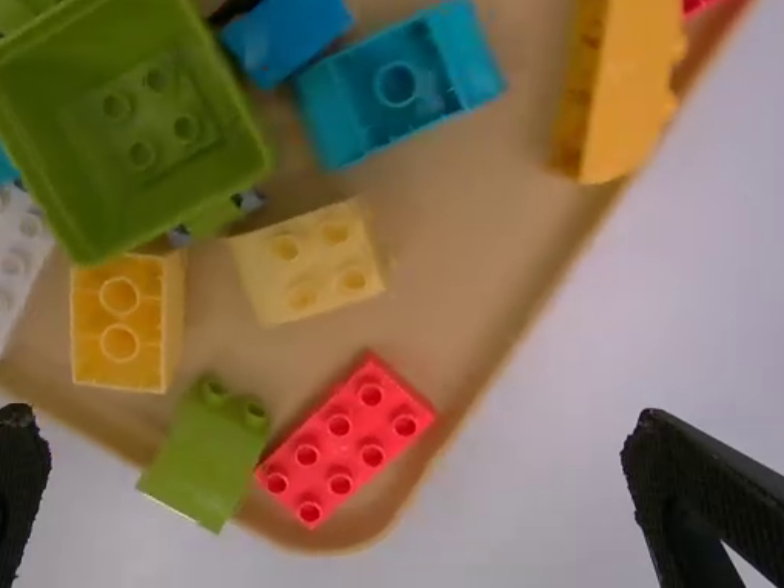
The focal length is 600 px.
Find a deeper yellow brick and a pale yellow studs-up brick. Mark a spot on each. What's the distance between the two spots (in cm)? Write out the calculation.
Deeper yellow brick: pixel (128, 319), depth ≈ 19.9 cm
Pale yellow studs-up brick: pixel (307, 263), depth ≈ 19.1 cm
Difference in the image plane ≈ 6.3 cm
Depth difference = 19.9 - 19.1 = 0.8 cm
Straight-line distance = √(difference in the image plane² + depth difference²) = √(6.3² + 0.8²) = 6.4 cm
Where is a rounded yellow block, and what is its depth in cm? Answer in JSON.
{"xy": [632, 65], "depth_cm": 16.2}
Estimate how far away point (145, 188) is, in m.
0.182
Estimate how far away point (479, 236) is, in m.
0.205
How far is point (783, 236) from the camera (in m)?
0.200
